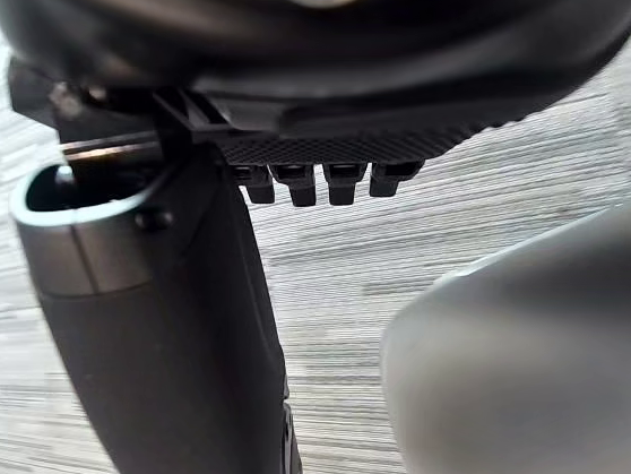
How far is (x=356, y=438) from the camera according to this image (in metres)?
0.528

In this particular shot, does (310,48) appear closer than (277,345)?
Yes

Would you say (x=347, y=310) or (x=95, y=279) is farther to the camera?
(x=347, y=310)

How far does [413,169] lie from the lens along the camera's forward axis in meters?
0.096

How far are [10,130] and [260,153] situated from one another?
3.762 ft

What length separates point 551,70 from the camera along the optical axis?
0.044 metres

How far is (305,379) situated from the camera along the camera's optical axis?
57.1cm

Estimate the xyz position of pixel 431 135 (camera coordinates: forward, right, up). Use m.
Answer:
(0.056, 0.019, 0.016)

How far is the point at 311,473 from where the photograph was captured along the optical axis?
0.550 meters

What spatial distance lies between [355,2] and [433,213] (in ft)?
1.714

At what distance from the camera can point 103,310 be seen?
0.142ft

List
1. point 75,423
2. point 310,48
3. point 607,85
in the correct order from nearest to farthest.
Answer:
point 310,48 → point 607,85 → point 75,423

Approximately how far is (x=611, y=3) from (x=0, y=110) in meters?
1.242

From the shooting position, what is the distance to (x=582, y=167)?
46.1 centimetres

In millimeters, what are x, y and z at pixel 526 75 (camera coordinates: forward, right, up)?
(44, 26, 20)

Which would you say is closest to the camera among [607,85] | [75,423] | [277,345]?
[277,345]

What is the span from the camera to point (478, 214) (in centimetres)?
50.4

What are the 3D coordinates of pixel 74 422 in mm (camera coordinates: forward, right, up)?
(766, -572, -440)

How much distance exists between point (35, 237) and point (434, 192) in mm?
544

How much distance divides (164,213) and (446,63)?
0.039m

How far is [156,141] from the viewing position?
0.045 metres

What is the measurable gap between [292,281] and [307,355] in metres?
0.131

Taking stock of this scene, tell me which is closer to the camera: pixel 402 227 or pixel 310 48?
pixel 310 48
